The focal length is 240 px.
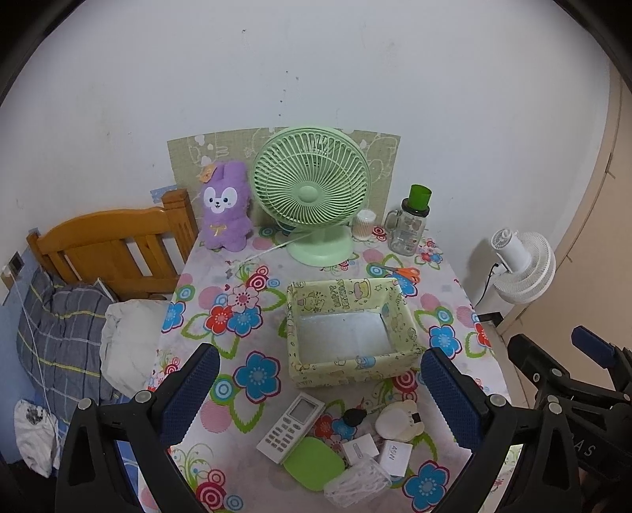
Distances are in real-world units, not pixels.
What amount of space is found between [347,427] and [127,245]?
860mm

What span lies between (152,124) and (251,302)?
0.528 m

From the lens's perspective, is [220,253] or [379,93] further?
[220,253]

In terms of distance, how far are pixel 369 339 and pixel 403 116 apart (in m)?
0.536

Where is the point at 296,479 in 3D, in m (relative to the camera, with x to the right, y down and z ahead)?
(-0.034, 0.303, 0.266)

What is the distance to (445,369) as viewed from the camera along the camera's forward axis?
0.087 metres

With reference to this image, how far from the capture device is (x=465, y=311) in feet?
1.649

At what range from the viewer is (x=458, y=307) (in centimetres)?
50.8

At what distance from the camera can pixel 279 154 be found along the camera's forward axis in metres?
0.359

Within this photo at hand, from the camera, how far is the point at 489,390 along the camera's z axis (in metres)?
0.359

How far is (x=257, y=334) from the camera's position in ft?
1.455

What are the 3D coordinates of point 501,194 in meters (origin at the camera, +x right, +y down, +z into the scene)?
(0.654, -0.294, 0.654)

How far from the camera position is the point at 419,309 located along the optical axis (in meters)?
0.503

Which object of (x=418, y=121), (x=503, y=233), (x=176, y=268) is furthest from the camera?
(x=176, y=268)

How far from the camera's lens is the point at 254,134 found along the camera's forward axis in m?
0.497

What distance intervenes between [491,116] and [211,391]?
3.161ft

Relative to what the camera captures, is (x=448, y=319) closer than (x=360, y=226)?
Yes

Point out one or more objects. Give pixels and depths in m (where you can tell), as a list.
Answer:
- purple bunny toy [225, 213]: 0.537 m
- wooden bed [110, 244]
- white fan [522, 259]: 0.619 m
- flowery tabletop [220, 417]: 0.325 m
- green fan [312, 196]: 0.400 m
- box [347, 335]: 0.443 m
